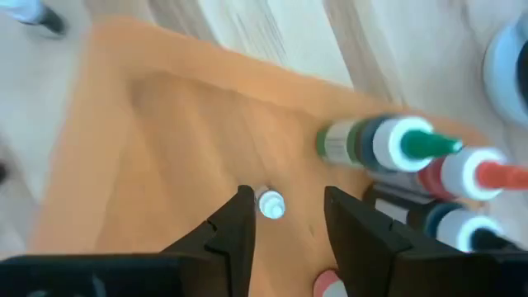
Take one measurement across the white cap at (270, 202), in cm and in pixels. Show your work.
Actual size: about 2.2 cm
Endpoints: (268, 188), (273, 219)
Size in the image = sqrt((273 - 268)^2 + (219 - 188)^2) = 31 px
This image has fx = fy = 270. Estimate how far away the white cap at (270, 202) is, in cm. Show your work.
Depth = focal length * actual size / size in the image = 270 * 2.2 / 31 = 19.2 cm
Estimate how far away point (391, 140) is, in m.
0.132
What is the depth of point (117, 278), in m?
0.036
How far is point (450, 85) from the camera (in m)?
0.241
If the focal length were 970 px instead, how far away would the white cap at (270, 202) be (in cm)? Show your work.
Depth = focal length * actual size / size in the image = 970 * 2.2 / 31 = 68.8 cm
